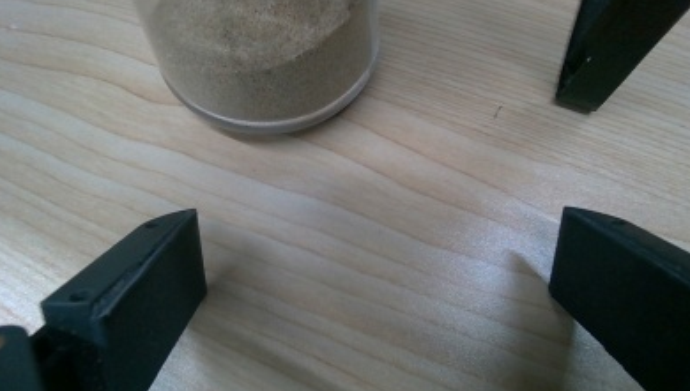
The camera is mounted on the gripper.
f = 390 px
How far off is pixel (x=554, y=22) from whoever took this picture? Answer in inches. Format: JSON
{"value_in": 4.2}

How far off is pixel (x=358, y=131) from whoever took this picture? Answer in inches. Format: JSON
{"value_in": 3.5}

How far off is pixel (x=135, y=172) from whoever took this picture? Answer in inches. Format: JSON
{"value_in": 3.2}

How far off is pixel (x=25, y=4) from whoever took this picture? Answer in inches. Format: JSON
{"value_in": 4.2}

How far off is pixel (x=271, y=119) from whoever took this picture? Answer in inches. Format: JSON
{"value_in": 3.0}

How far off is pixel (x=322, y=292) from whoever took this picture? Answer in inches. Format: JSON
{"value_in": 2.8}

